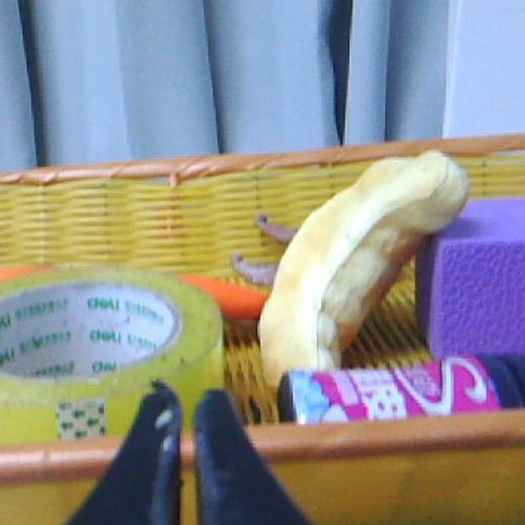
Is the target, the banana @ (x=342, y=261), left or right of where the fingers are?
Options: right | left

right

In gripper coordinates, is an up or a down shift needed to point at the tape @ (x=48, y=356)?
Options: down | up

down

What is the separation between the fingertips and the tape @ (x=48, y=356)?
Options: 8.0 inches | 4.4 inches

8.0 inches

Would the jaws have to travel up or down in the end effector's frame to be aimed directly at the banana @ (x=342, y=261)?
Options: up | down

down

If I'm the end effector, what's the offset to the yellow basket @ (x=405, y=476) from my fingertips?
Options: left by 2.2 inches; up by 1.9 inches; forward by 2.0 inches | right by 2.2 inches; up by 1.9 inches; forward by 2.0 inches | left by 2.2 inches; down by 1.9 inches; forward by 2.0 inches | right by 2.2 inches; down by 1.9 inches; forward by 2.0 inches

right by 2.2 inches; down by 1.9 inches; forward by 2.0 inches

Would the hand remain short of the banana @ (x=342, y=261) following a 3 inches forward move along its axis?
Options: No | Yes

Yes

